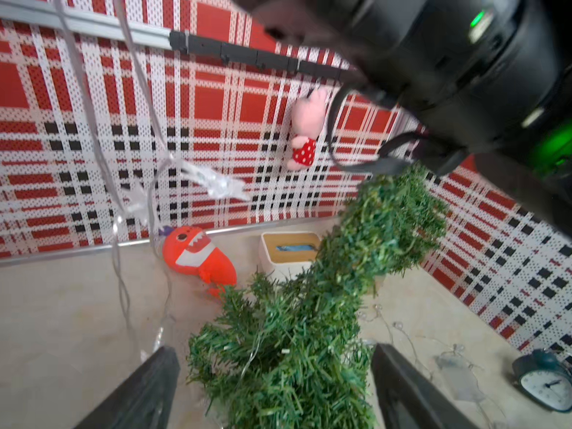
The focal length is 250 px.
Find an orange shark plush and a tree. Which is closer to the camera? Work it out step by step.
Orange shark plush: pixel (193, 256), depth ≈ 55.3 cm
Tree: pixel (278, 360), depth ≈ 21.6 cm
Comparison: 21.6 < 55.3
Closer to the camera: tree
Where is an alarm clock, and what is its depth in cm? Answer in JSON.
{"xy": [545, 380], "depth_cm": 49.7}
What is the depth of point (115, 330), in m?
0.470
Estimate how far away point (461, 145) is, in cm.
13.2
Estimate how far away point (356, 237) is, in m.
0.156
